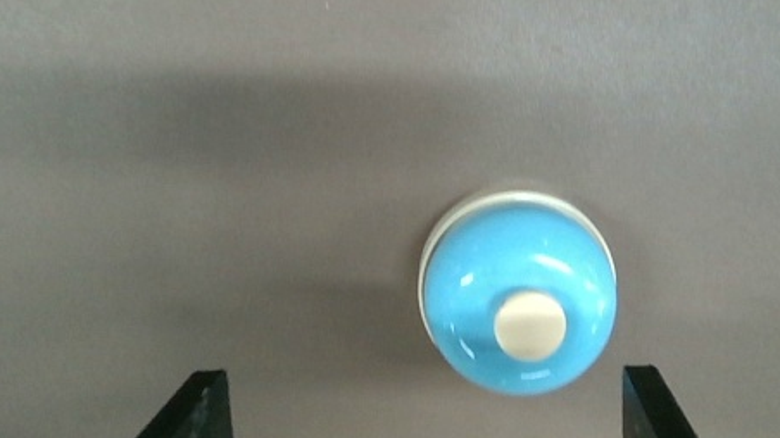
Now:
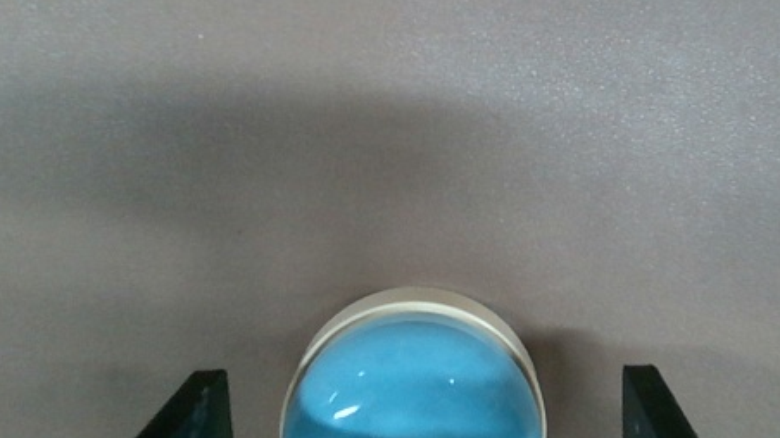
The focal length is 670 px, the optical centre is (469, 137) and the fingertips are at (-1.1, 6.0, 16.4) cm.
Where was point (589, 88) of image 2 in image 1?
[629, 23]
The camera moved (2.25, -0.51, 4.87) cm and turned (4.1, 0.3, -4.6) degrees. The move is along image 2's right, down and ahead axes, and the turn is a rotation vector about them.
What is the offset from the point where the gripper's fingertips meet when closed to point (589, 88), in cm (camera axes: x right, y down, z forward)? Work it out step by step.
Same point in image 1: (629, 23)
Lens distortion: small
Without the rotation = (629, 23) rotated by (-4.1, -0.3, 4.6) degrees = (631, 85)
Parallax in x = 631 - 589 = 42 px
Pixels from centre = 631 - 469 = 162 px
Depth = (focal length × move right - pixels from centre × move ahead) / parallax = (670 × 2.25 - 162 × 4.87) / 42 = (1507.5 - 788.94) / 42 = 718.56 / 42 = 17.1 cm
Right of the camera = (x - centre x) × depth / focal length = (589 - 469) × 17.1 / 670 = 3.1 cm
Down from the camera = (y - centre y) × depth / focal length = (88 - 137) × 17.1 / 670 = -1.3 cm
Offset = (right, down, depth) - fingertips = (3.1, -1.3, 17.1) - (-1.1, 6.0, 16.4) = (4.2, -7.3, 0.7) cm
Between the fingers? no
